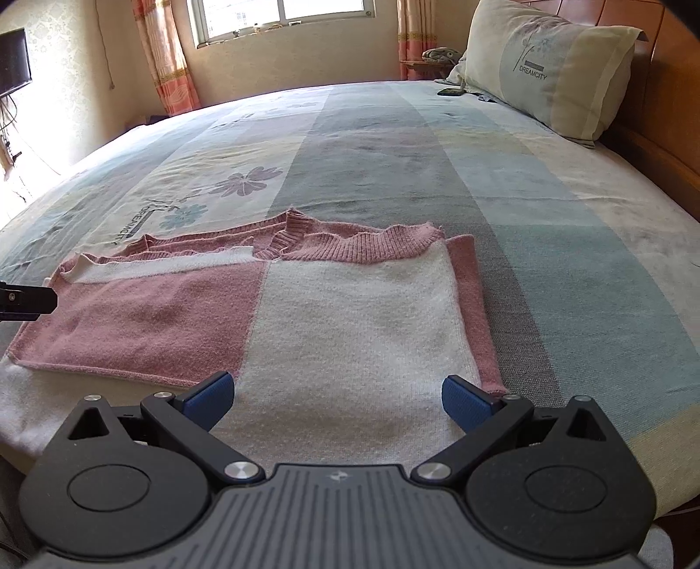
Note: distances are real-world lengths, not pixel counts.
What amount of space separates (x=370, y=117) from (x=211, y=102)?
2278 mm

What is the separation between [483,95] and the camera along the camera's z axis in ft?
2.896

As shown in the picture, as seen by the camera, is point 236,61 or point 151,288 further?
point 236,61

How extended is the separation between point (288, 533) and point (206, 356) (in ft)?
0.583

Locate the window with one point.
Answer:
(280, 17)

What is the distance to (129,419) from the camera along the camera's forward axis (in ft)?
0.244

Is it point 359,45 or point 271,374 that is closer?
point 271,374

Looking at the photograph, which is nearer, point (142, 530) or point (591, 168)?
point (142, 530)

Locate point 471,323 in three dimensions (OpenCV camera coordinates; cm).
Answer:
(8.7, 1.4, 20.2)

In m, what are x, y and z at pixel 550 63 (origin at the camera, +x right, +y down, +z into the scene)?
(0.491, -0.553, 0.483)

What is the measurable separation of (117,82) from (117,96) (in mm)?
121

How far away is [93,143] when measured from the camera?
67.71 inches

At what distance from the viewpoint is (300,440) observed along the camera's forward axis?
161 mm

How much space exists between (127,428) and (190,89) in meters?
2.820

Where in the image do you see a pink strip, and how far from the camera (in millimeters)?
[474,306], 213 millimeters

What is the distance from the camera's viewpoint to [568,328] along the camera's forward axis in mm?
206

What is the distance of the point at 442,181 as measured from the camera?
38.9cm

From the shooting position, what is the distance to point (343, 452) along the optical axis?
15.4 centimetres

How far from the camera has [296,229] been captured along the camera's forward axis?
1.035 feet
